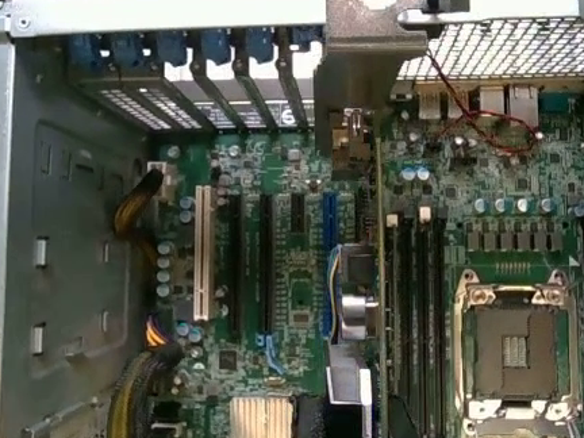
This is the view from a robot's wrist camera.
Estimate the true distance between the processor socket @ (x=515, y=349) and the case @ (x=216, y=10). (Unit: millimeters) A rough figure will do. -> Close to 265 millimetres.
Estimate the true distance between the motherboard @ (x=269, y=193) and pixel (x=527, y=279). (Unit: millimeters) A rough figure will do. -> Close to 175 millimetres.
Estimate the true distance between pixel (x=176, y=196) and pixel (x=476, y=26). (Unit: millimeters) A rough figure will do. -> Close to 215 millimetres.
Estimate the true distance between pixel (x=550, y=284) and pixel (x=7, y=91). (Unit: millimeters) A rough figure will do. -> Close to 313 millimetres.
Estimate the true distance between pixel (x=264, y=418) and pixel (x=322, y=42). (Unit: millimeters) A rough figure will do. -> Close to 231 millimetres.
